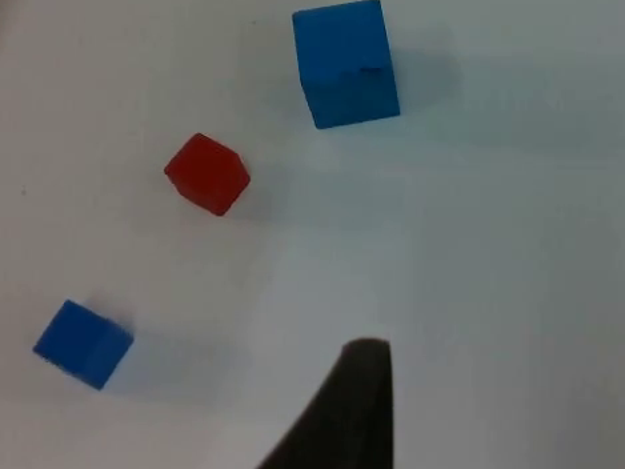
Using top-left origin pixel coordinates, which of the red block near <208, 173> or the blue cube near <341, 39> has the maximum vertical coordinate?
the red block
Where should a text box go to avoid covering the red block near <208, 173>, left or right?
right
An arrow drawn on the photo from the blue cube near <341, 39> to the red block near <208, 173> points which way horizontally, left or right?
left
